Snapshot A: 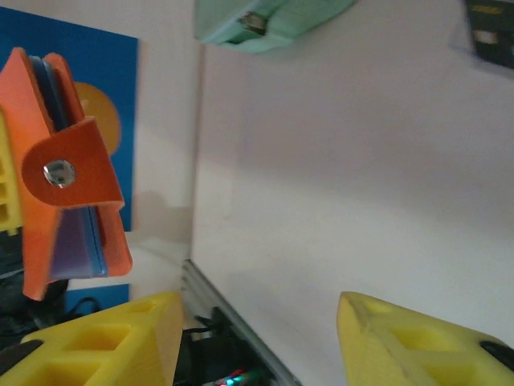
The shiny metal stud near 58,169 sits 11.6 cm from the camera.
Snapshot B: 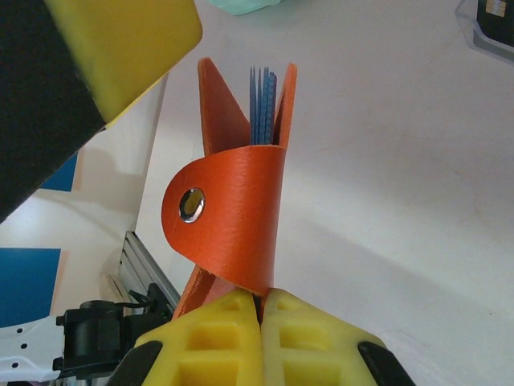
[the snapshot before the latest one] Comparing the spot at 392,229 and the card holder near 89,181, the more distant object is the spot at 392,229.
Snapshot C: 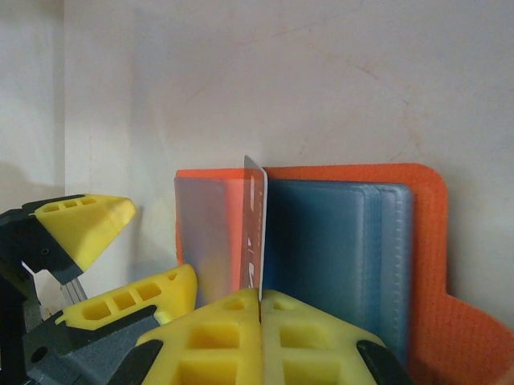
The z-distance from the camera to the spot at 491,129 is 7.0 cm.
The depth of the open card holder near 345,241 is 8.9 cm.
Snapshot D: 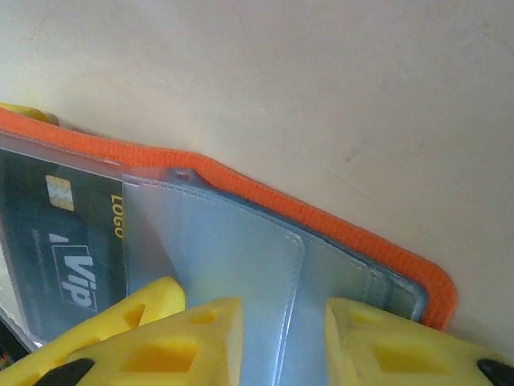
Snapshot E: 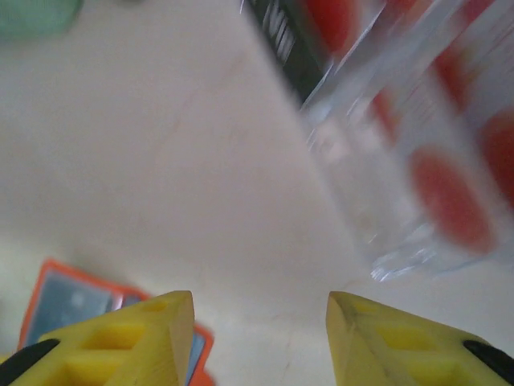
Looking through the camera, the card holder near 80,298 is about 25.0 cm away.
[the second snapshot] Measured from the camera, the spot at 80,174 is 63.3 cm away.
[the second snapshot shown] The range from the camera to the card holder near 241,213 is 8.5 cm.
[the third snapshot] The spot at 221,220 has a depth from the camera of 14.9 cm.
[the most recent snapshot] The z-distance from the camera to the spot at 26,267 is 28.5 cm.
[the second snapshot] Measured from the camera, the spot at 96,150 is 63.8 cm away.
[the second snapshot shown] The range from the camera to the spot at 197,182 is 9.5 cm.
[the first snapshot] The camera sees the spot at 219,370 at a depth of 45.9 cm.
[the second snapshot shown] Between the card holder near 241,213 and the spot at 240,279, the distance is 1.7 cm.
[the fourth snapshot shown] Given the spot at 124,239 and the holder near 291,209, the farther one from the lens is the spot at 124,239.
